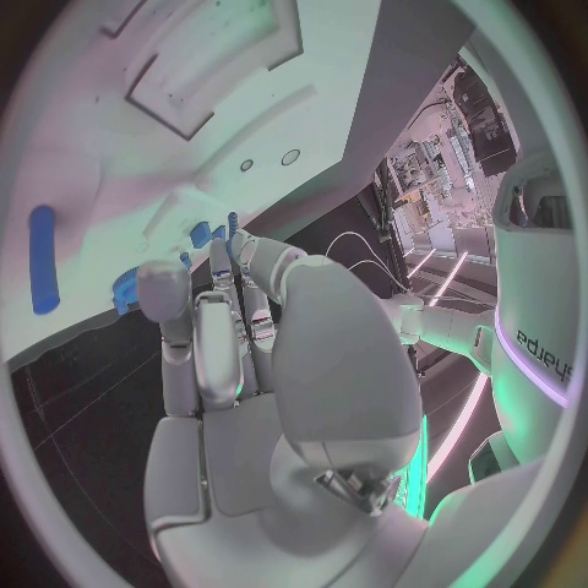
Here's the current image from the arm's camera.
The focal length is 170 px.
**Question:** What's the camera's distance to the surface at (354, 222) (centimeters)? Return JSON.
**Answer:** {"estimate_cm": 64.8}

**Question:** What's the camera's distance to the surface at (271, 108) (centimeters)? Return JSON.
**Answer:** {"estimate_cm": 8.6}

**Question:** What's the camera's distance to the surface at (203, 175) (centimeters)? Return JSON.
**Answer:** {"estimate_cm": 11.1}

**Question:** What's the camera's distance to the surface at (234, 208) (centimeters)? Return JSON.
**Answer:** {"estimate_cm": 19.1}

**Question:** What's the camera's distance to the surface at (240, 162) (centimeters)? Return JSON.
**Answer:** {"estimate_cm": 12.2}

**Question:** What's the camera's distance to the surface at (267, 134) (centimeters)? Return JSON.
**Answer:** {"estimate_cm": 10.8}

